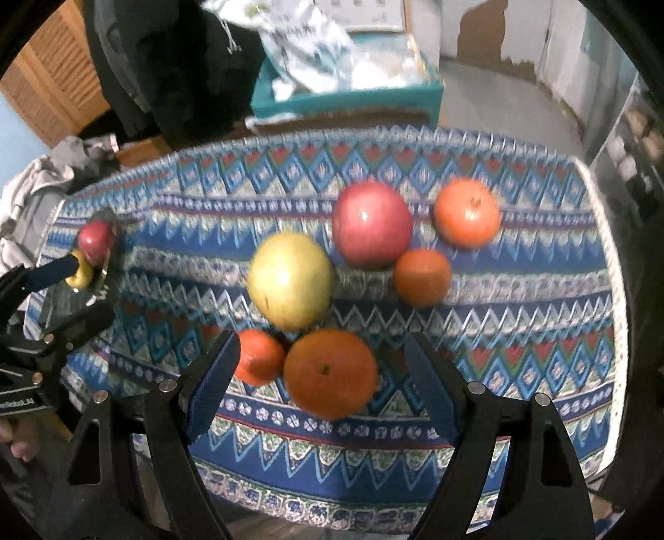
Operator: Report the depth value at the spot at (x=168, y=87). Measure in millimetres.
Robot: Roughly 402 mm from the viewpoint.
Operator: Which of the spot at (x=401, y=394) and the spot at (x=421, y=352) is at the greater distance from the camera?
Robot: That's the spot at (x=401, y=394).
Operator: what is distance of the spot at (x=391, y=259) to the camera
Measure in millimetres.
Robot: 195 mm from the camera.
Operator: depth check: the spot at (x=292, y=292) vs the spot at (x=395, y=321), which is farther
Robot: The spot at (x=395, y=321), by depth.
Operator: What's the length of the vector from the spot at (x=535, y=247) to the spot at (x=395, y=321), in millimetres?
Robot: Around 176 mm, point to point.
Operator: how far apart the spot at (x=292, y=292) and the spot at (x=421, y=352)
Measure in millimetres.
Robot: ~104 mm
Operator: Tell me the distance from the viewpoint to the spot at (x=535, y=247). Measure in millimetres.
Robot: I'd say 200 mm.
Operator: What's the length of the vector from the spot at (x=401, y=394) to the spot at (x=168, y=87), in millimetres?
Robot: Close to 704 mm.
